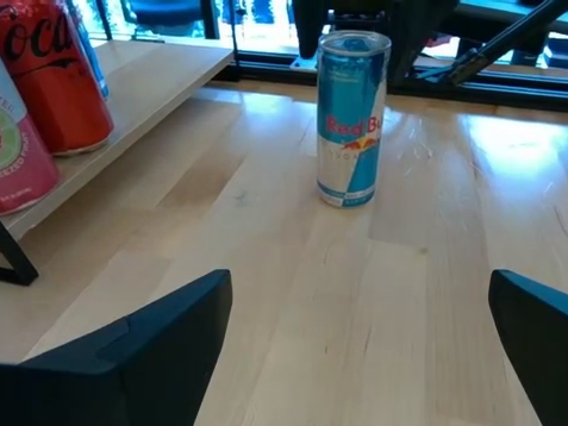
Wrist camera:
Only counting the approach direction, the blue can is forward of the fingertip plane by 8 in.
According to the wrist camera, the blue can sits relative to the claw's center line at 1 in up.
